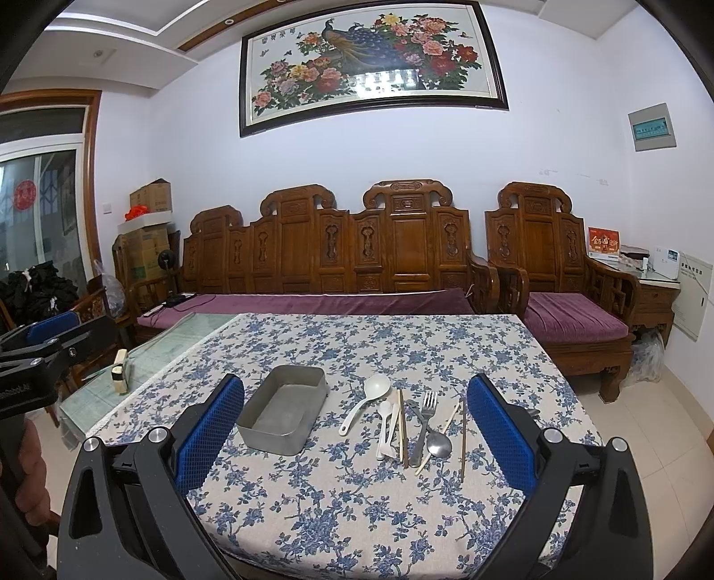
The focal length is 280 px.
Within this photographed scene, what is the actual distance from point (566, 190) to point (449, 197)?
811 millimetres

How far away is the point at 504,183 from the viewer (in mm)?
1358

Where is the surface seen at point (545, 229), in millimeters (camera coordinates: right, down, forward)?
(1134, -431, 1319)

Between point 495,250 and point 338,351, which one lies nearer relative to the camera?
point 338,351

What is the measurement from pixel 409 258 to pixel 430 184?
0.460 m

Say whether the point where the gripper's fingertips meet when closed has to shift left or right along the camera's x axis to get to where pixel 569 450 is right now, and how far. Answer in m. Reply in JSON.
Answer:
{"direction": "right", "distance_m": 0.063}

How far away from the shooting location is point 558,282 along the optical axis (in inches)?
51.79

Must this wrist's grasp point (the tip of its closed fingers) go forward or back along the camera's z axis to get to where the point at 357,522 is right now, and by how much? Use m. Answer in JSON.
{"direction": "forward", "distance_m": 0.152}

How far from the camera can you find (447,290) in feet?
4.824

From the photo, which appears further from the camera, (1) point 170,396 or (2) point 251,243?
(2) point 251,243

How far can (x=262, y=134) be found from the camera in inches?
62.45

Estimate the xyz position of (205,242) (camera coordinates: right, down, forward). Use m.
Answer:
(-1.150, -0.452, 1.863)

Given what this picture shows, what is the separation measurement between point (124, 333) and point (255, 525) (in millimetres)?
1997

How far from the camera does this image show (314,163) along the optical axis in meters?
1.588

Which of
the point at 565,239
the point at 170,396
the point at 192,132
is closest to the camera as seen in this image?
the point at 170,396

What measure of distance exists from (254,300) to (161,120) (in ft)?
6.870

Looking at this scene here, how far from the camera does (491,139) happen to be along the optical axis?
4.252 feet

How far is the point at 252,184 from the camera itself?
1.718 meters

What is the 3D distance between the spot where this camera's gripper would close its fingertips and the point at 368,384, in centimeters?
46.0

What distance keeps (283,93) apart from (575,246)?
2.161m

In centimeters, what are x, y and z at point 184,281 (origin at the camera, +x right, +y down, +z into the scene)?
(-139.1, -16.3, 193.5)

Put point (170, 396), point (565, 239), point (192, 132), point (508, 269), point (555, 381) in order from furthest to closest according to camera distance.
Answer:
point (192, 132)
point (565, 239)
point (508, 269)
point (170, 396)
point (555, 381)

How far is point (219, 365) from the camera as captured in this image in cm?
69.7

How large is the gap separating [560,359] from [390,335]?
29.52 inches

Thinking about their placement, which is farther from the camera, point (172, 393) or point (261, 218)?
point (261, 218)

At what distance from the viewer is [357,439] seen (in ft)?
1.440

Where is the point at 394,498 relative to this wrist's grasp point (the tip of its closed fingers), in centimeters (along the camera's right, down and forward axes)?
(5.4, 24.4, 18.6)
